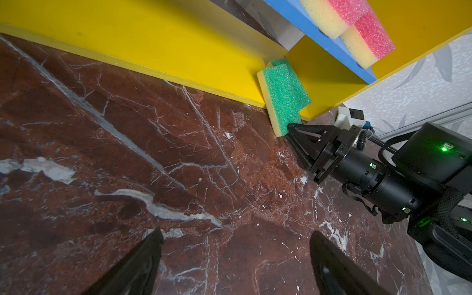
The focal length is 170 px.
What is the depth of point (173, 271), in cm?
15.4
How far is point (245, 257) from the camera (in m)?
0.198
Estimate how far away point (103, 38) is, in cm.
18.1
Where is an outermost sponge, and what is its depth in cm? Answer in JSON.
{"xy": [284, 93], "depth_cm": 31.1}
